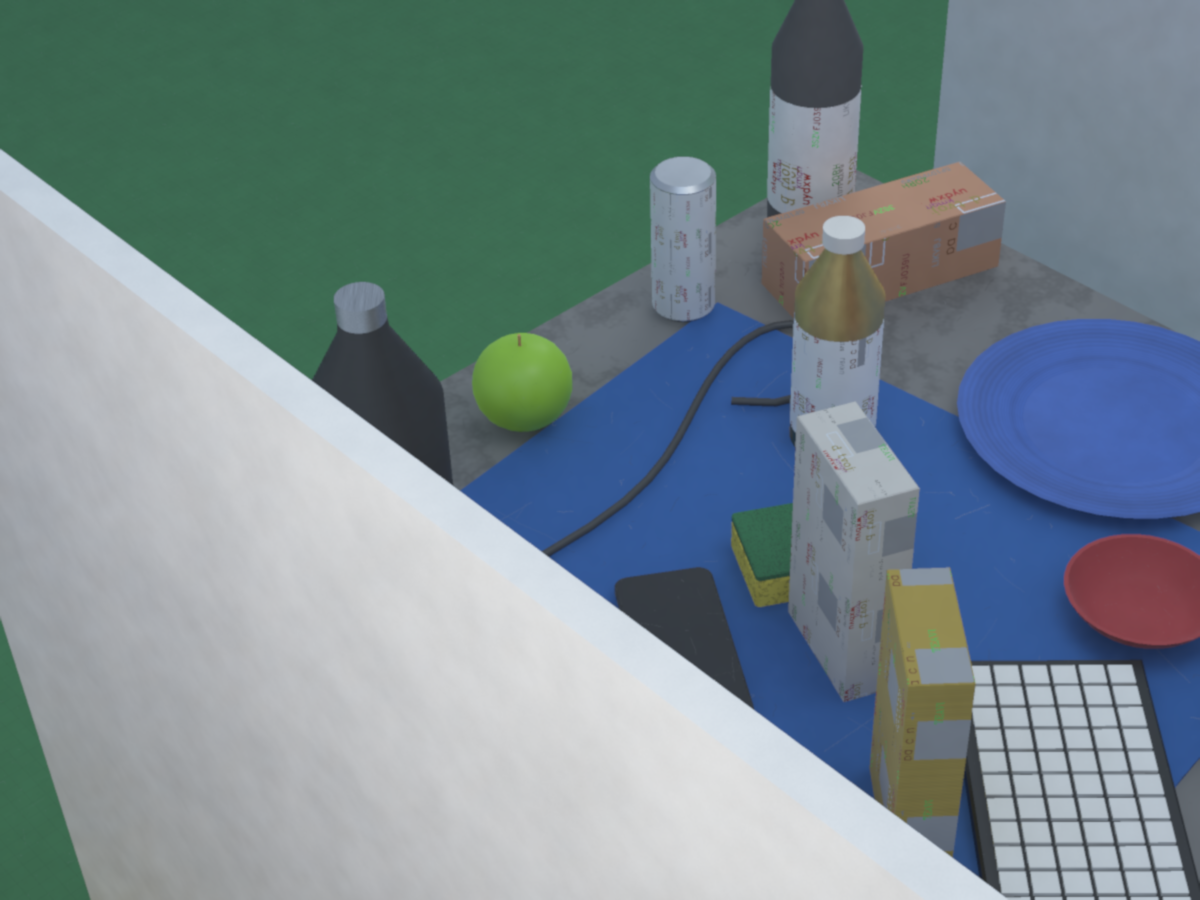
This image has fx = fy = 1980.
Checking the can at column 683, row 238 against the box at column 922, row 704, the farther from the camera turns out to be the can.
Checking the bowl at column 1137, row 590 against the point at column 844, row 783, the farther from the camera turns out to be the bowl at column 1137, row 590.
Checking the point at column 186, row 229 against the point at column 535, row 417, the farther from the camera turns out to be the point at column 186, row 229.
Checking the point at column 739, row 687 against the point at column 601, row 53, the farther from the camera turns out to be the point at column 601, row 53.
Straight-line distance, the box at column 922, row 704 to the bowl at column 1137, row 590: 0.4 m.
